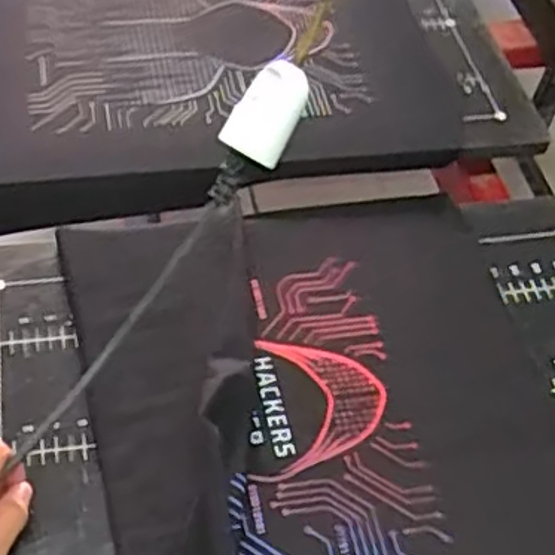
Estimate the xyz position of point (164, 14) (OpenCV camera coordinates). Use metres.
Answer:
(-0.130, -0.299, 0.972)

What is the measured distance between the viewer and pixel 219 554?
1.807ft

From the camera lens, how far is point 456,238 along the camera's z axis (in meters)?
0.765

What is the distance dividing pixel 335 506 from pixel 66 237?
32.4 centimetres

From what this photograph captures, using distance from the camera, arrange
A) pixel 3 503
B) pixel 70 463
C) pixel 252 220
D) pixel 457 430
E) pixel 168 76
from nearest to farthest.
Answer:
pixel 3 503
pixel 70 463
pixel 457 430
pixel 252 220
pixel 168 76

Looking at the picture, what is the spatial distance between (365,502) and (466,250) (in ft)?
0.875

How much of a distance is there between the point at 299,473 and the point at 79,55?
538 millimetres

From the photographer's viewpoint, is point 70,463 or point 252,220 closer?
point 70,463

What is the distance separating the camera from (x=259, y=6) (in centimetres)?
96.4

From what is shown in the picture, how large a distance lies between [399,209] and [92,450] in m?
0.359

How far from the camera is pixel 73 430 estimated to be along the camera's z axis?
60.8 centimetres

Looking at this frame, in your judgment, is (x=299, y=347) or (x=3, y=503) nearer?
(x=3, y=503)

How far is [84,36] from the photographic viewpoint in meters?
0.927

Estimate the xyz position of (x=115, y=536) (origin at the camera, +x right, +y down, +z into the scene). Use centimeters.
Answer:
(-11.1, 17.7, 55.8)

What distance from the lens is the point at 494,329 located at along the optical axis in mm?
714

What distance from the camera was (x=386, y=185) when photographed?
84.0 centimetres

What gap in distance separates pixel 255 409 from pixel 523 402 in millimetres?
215

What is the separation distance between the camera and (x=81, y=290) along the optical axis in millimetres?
695

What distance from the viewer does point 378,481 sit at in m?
0.608

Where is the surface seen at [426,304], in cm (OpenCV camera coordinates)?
(12.6, 2.4, 72.2)

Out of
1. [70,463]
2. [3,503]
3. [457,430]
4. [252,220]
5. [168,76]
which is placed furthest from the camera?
[168,76]

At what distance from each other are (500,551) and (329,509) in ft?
0.394

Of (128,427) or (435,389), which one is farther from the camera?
(435,389)
